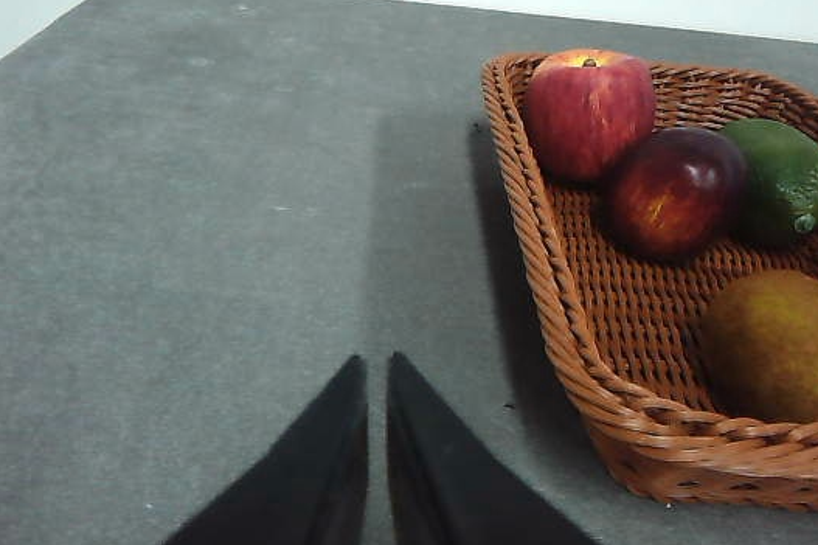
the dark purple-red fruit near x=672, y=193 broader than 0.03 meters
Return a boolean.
True

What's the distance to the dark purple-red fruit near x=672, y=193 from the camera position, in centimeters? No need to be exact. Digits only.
32

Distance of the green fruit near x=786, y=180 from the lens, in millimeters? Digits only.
337

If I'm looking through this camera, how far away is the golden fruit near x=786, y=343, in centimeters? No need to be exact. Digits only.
24

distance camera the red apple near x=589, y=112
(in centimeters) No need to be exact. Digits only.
36

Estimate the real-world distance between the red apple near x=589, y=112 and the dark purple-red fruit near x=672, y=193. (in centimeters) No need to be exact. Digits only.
7

